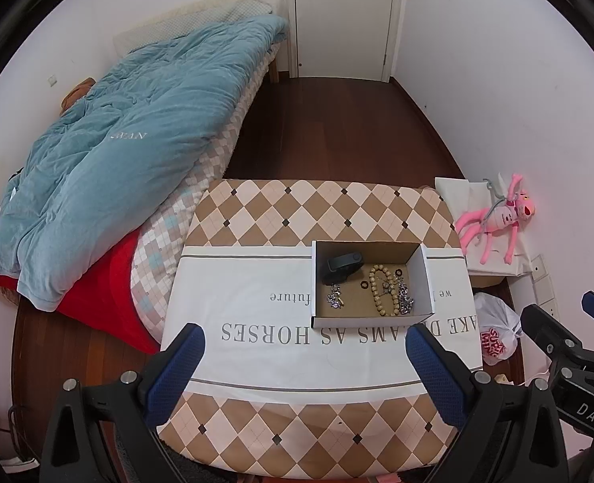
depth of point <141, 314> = 39 centimetres
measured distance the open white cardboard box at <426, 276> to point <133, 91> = 132 centimetres
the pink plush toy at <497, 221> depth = 68 centimetres
